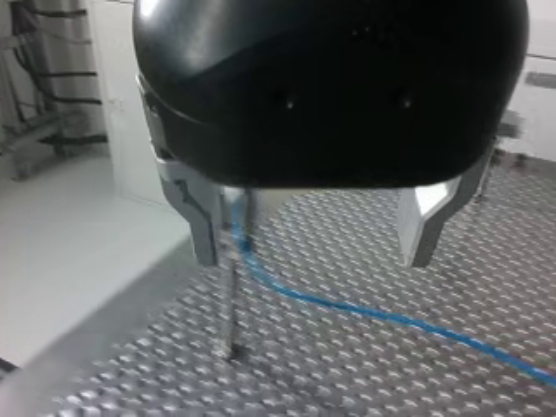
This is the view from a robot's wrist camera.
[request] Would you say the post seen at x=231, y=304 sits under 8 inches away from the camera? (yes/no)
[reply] no
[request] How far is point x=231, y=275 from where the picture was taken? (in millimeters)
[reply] 380 millimeters
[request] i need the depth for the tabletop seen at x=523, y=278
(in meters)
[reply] 0.516 meters
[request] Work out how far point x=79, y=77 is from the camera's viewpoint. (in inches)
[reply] 81.7 inches
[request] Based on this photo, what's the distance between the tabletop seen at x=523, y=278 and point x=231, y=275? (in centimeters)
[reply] 30.5 centimeters
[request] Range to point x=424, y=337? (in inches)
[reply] 17.5 inches
